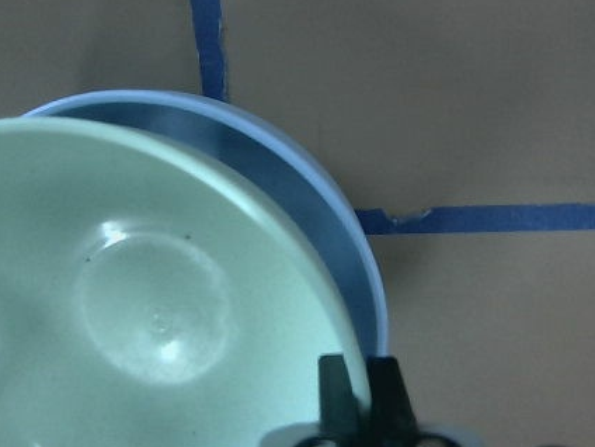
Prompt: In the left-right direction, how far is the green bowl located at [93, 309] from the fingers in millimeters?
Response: Approximately 82 millimeters to the left.

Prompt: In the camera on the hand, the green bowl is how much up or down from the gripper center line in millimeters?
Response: Go 4 millimeters up.

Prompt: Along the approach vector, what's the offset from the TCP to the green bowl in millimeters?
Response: 52 millimeters in the pointing direction.

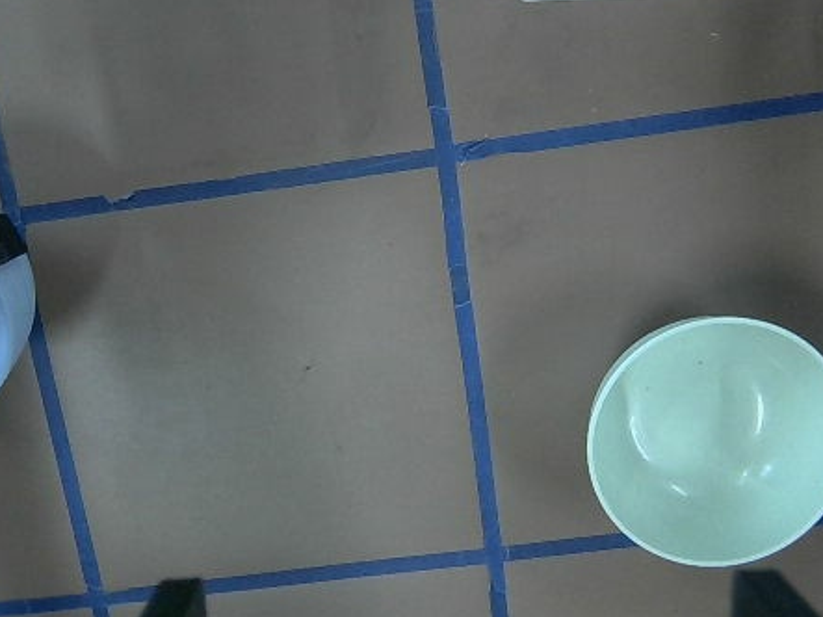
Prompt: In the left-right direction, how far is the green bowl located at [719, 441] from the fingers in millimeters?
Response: Approximately 169 millimeters to the right.

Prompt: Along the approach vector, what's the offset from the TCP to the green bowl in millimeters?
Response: 326 millimeters in the pointing direction.

